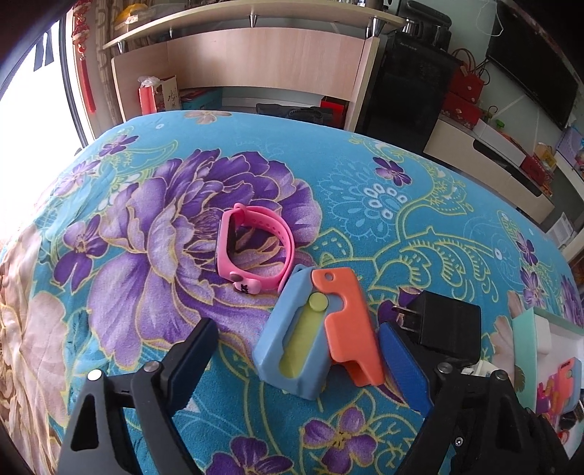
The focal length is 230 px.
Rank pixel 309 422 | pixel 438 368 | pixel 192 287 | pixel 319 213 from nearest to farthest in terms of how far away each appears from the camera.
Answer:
1. pixel 438 368
2. pixel 309 422
3. pixel 192 287
4. pixel 319 213

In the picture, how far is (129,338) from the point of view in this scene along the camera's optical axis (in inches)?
3.97

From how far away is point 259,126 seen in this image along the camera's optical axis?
9.66 inches

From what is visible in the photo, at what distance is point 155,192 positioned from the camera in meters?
0.166

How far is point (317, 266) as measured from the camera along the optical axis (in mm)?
145

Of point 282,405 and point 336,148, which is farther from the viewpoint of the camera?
point 336,148

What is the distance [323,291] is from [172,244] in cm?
10.8

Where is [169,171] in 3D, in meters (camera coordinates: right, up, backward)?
(-0.125, 0.084, -0.183)

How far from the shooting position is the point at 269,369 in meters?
0.093

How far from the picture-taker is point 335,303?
11.4cm

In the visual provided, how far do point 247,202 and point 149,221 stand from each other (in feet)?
0.269

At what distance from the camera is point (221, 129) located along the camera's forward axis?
0.774 ft

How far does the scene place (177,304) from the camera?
119 mm

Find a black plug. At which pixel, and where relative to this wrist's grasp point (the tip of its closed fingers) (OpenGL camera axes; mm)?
[447,329], offset (89, -7, 26)

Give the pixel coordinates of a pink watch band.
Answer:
(256,257)

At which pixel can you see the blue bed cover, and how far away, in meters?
[365, 204], 0.180 meters

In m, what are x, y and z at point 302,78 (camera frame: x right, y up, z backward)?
(0.035, 0.974, -0.932)

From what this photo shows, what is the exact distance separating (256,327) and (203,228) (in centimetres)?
8.4

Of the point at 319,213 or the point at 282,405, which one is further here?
the point at 319,213

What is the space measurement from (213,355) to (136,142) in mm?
290
